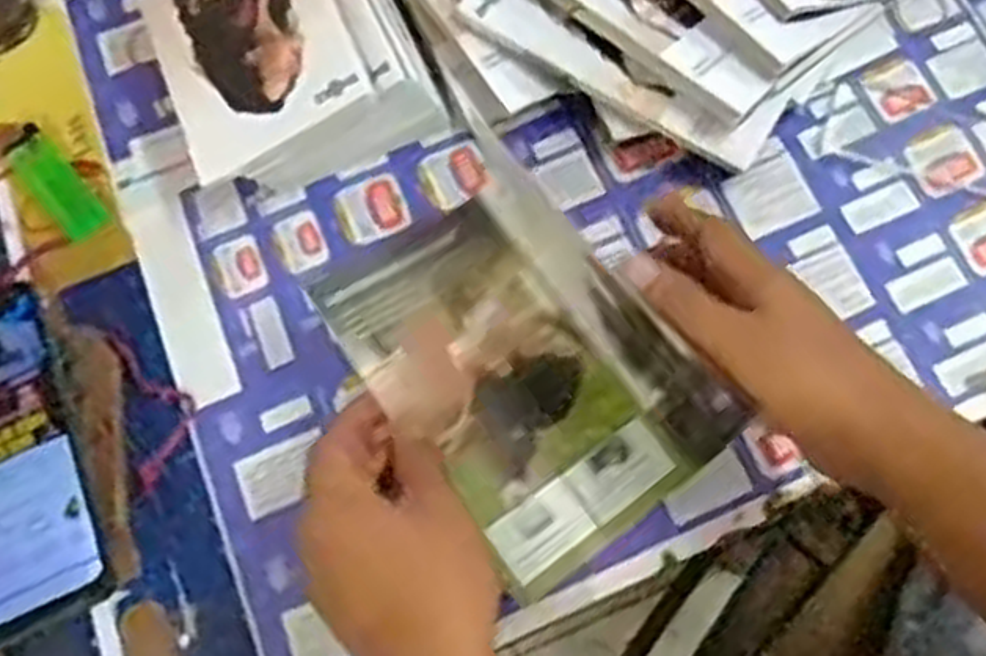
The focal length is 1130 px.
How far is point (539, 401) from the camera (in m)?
0.522
